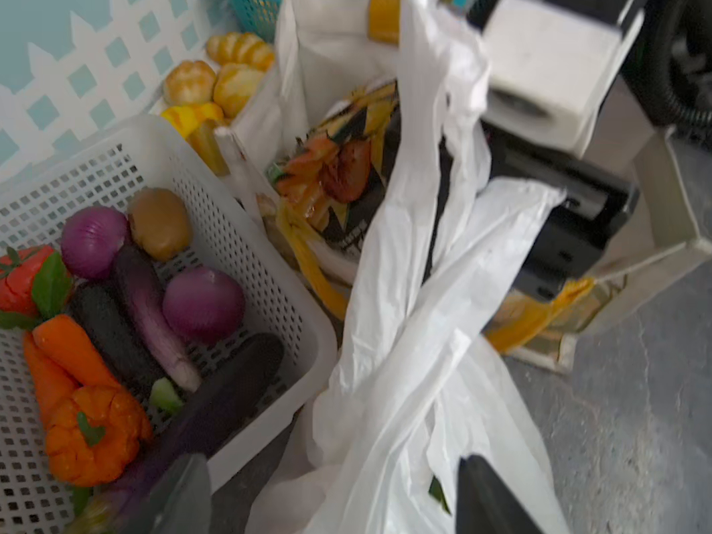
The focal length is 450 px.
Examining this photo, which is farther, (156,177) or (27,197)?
(156,177)

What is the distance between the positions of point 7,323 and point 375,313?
1.425 feet

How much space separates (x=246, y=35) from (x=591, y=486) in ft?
2.130

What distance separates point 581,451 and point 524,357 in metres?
0.081

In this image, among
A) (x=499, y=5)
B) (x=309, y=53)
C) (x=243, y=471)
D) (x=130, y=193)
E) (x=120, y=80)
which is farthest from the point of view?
(x=120, y=80)

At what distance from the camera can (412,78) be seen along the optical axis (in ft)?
0.384

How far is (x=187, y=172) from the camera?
0.446 metres

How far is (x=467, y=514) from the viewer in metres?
0.093

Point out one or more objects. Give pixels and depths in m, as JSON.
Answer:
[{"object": "yellow-and-dark snack packet", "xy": [339, 165], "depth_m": 0.336}]

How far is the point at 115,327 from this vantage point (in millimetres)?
416

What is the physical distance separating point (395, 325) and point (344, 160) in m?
0.213

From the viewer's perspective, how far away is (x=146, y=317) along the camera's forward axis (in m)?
0.419

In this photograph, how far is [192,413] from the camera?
1.197 feet

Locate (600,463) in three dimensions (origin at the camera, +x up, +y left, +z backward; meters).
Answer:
(-0.150, -0.201, -0.401)

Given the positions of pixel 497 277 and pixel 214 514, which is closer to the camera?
pixel 497 277

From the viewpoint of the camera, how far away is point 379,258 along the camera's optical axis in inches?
5.60

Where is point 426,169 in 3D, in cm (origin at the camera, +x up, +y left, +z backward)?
(2.6, -1.9, -12.3)

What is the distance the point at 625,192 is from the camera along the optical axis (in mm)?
170
